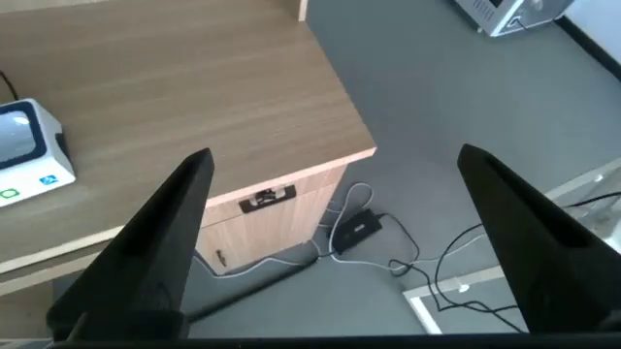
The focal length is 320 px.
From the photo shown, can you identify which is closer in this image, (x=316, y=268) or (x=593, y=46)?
(x=316, y=268)

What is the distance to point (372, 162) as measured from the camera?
4.741 ft

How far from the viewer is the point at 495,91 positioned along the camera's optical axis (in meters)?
1.774

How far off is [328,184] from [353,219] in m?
0.639

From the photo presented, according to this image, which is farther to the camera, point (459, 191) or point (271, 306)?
point (459, 191)

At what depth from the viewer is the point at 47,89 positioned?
513 mm

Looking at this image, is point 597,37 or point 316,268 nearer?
point 316,268

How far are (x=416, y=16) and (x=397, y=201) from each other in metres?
1.348

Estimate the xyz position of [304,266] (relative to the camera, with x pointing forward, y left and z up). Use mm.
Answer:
(1168, 17, -342)

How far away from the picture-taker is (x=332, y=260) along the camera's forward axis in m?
1.195

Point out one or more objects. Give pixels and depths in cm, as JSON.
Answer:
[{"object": "scanner", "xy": [23, 154], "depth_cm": 39.3}]

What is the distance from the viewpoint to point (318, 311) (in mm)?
1103

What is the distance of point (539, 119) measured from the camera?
1.711 m

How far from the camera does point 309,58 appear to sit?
2.053 feet

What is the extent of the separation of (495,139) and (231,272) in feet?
4.673

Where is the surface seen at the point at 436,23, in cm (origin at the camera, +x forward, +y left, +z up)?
(201.8, -82.1, 96.9)

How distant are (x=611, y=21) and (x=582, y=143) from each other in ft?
2.917

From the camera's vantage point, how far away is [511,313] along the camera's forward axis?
4.005 feet
